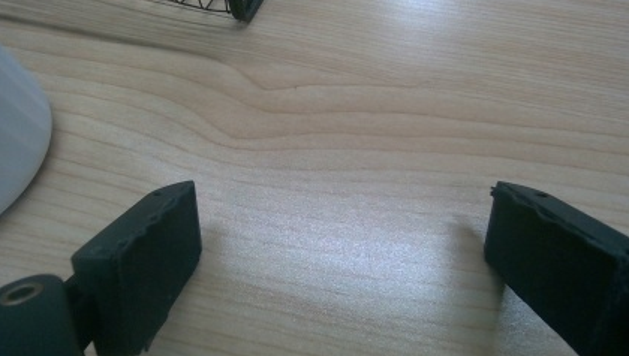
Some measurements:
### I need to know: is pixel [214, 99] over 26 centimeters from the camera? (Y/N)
N

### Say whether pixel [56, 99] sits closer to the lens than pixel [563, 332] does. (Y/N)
N

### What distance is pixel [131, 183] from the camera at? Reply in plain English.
Close to 11.3 centimeters.

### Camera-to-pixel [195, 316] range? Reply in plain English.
9.4 centimeters.

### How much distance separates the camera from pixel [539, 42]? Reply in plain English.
That's 14.4 centimeters.

